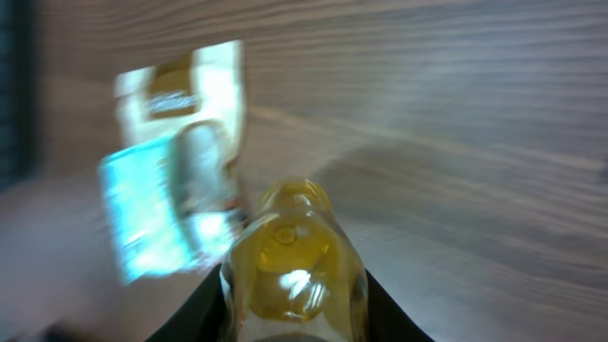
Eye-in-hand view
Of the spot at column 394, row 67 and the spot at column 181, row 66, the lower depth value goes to the spot at column 394, row 67.
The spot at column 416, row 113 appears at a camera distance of 10 inches.
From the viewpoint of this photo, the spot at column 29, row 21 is 15 inches away.
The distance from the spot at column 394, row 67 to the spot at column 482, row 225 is 6 inches.
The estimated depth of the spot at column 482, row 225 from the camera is 9 inches.
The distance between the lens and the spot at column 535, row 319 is 9 inches.
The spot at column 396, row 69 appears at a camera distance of 10 inches.
